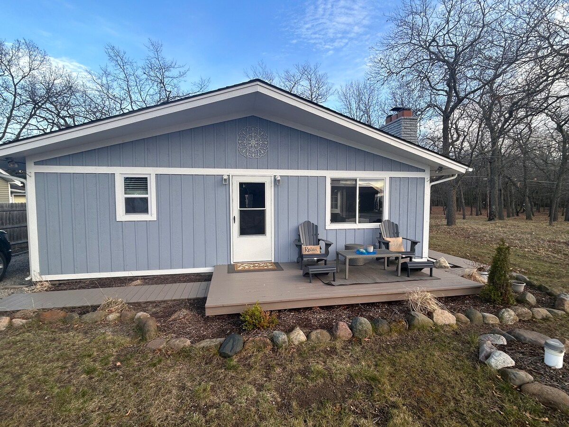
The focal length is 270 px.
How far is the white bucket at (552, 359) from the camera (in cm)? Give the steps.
Opposite edges: (544, 347), (561, 368)
Physical span: about 25.3 cm
Span in the image = sqrt((561 - 544)^2 + (368 - 347)^2) = 27 px
Depth = focal length * physical span / span in the image = 270 * 25.3 / 27 = 253.0 cm
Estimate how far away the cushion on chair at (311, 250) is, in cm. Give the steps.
Opposite edges: (301, 249), (320, 249)
Physical span: about 39.4 cm
Span in the image = 320 - 301 = 19 px
Depth = focal length * physical span / span in the image = 270 * 39.4 / 19 = 559.9 cm
